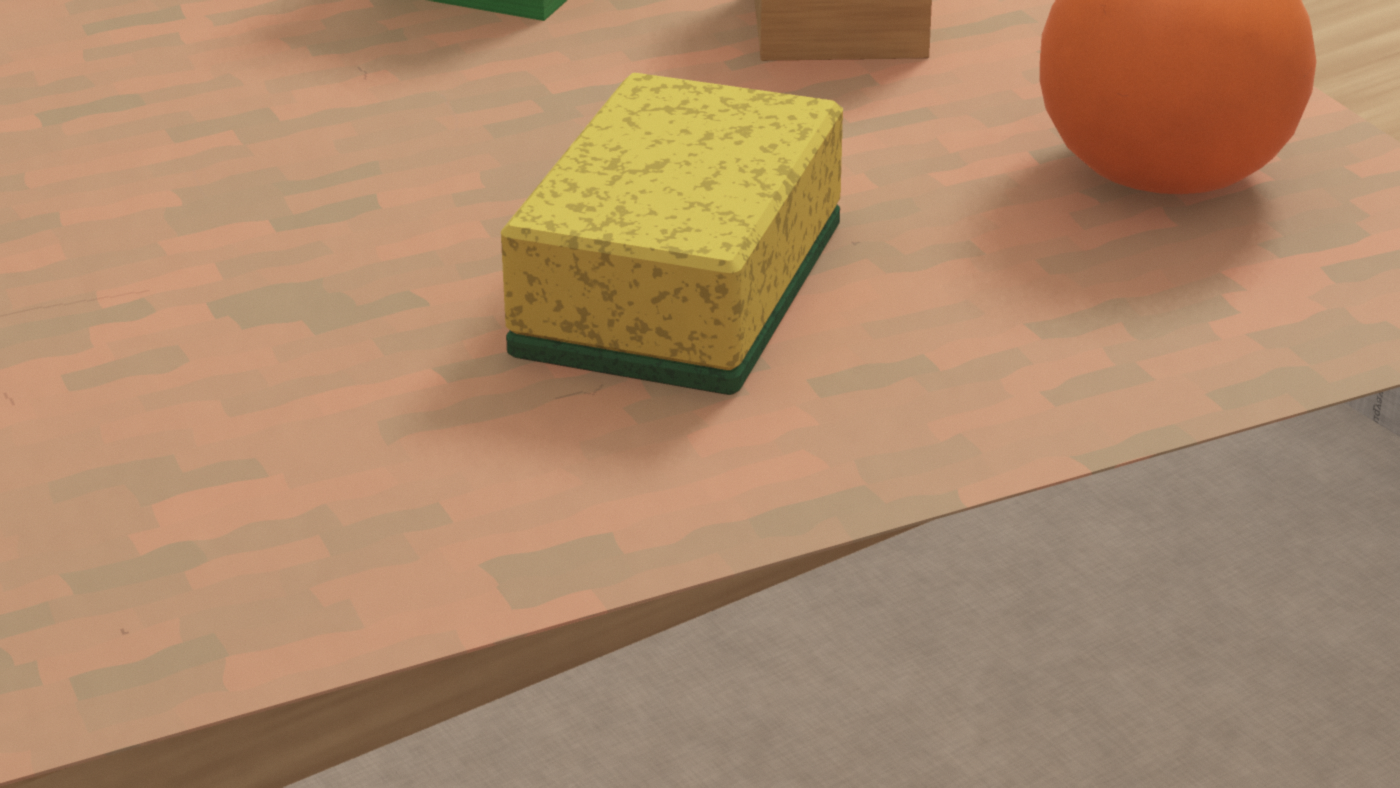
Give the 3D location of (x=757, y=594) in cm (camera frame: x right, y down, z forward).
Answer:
(4.2, 14.6, 190.8)

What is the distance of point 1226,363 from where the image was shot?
1.985 feet

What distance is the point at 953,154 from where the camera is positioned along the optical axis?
69.4cm

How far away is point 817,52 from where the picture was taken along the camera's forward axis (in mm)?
742

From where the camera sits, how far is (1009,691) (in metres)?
1.81

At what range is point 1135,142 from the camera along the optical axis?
2.115 feet

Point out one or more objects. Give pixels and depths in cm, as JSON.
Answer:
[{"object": "sponge", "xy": [674, 232], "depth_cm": 58.8}]

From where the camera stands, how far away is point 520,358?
0.61m

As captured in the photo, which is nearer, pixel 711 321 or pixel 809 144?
pixel 711 321

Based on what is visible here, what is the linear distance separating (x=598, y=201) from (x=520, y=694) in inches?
48.91

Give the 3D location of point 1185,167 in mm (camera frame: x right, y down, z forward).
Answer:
(120, -56, 647)

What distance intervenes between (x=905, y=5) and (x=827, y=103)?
0.10 meters

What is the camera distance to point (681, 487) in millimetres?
563

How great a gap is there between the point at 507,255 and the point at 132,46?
21.1cm

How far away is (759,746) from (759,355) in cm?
118.5

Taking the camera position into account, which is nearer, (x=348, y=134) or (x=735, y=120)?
(x=735, y=120)

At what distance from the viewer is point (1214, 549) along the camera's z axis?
1953 mm
